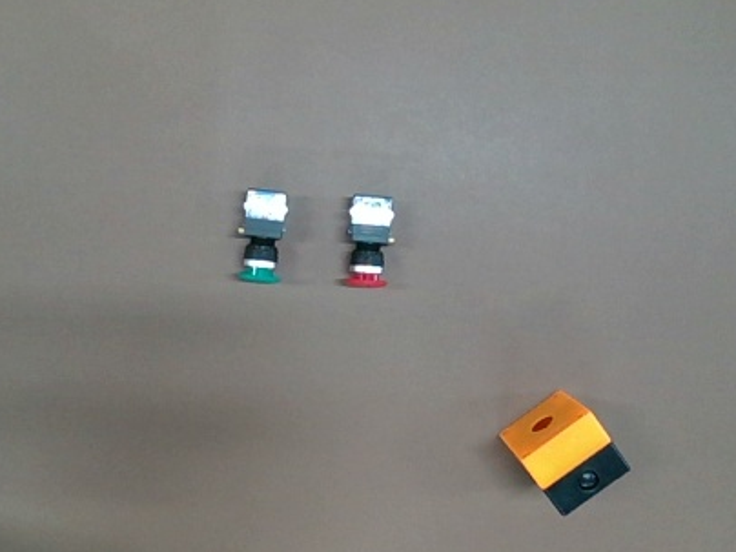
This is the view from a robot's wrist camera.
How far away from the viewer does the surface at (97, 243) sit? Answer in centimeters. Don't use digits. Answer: Sixty-one centimetres.
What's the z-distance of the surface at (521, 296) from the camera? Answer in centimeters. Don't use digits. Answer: Sixty-five centimetres.
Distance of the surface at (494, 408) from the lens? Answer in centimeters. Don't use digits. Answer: Sixty-six centimetres.
